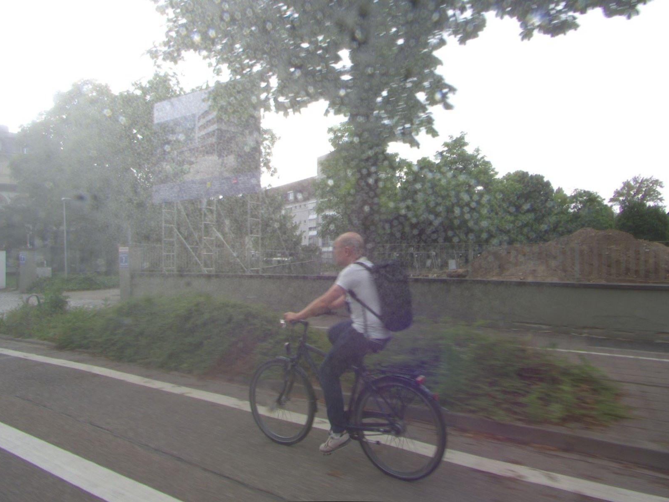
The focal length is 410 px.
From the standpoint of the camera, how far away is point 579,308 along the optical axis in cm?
773

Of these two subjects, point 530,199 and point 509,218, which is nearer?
point 509,218

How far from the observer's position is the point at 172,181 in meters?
14.5

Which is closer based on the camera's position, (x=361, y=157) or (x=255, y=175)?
(x=361, y=157)

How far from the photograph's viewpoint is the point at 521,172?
66.0 m

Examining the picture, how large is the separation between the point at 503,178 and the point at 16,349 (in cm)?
6612

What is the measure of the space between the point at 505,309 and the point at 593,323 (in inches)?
60.0

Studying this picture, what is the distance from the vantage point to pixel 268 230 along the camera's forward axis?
104 ft

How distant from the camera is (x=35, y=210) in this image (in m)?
33.3

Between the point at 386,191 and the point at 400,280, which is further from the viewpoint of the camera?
the point at 386,191

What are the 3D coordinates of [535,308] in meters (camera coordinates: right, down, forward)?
(3.99, 1.08, 8.12)

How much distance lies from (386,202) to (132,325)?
4924 mm

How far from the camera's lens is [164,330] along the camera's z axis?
6.77 m

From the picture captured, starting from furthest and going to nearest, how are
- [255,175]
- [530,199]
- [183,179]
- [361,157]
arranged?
1. [530,199]
2. [183,179]
3. [255,175]
4. [361,157]

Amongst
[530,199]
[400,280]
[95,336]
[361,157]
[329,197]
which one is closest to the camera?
[400,280]

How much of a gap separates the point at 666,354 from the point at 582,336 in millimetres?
1407

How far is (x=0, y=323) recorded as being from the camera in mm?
9974

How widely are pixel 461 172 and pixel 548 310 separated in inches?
1181

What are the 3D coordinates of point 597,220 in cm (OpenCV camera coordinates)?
(4503, -507, 7048)

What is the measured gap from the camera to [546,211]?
65.1m

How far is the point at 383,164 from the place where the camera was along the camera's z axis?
566 cm

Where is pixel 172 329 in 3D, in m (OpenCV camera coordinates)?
(-2.65, 1.23, 6.69)

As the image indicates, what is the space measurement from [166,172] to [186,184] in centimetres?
113
